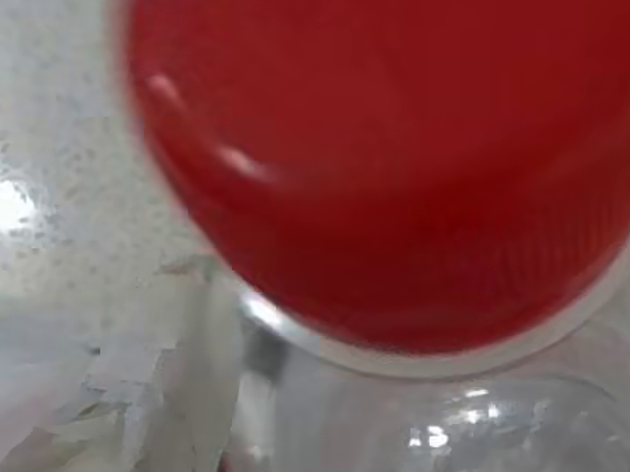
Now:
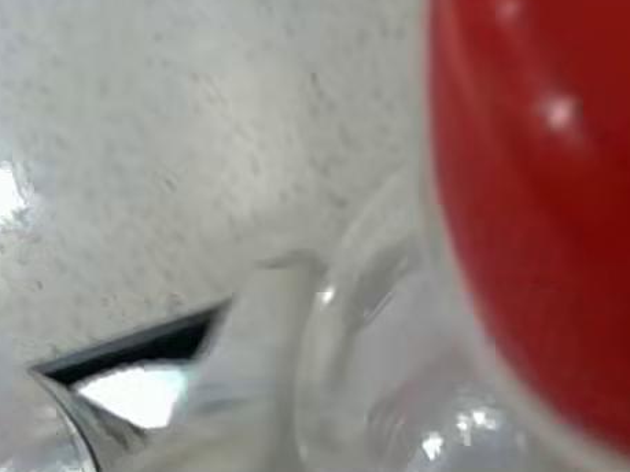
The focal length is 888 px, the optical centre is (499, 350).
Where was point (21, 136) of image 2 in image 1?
[52, 147]
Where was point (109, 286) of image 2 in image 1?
[136, 286]
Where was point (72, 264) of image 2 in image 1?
[101, 266]
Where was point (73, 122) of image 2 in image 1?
[102, 134]
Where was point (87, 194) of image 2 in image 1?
[115, 200]
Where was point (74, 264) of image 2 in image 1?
[104, 266]
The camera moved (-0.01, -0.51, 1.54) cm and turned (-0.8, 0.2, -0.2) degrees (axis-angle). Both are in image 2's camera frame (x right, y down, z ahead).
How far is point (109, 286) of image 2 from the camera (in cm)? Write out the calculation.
In image 1: (136, 286)
Lens distortion: small
Without the rotation = (136, 286) rotated by (0.8, -0.2, 0.2) degrees = (132, 272)
Disparity in x = 132 - 109 = 23 px
Pixels from centre = 132 - 499 = -367 px
Depth = (focal length * move right - pixels from centre * move ahead) / disparity = (888 * (-0.01) - (-367) * 1.54) / 23 = (-8.88 - (-565.18)) / 23 = 556.3 / 23 = 24.2 cm
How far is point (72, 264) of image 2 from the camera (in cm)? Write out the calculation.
In image 1: (101, 266)
Lens distortion: small
Without the rotation = (101, 266) rotated by (0.8, -0.2, 0.2) degrees = (97, 252)
Disparity in x = 97 - 72 = 25 px
Pixels from centre = 97 - 499 = -402 px
Depth = (focal length * move right - pixels from centre * move ahead) / disparity = (888 * (-0.01) - (-402) * 1.54) / 25 = (-8.88 - (-619.08)) / 25 = 610.2 / 25 = 24.4 cm
